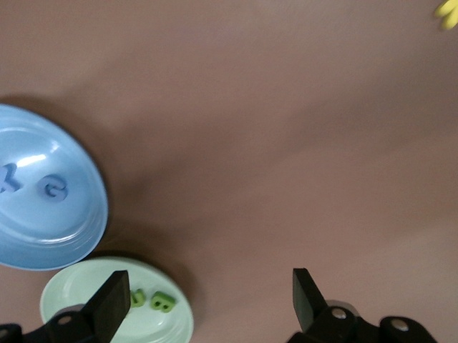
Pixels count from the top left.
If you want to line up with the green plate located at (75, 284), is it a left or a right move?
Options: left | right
left

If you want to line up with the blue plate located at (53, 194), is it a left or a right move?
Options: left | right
left

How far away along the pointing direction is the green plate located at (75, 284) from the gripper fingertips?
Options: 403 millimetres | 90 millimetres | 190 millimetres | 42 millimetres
190 millimetres

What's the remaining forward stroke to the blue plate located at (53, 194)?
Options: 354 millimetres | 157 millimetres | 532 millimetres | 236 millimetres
157 millimetres

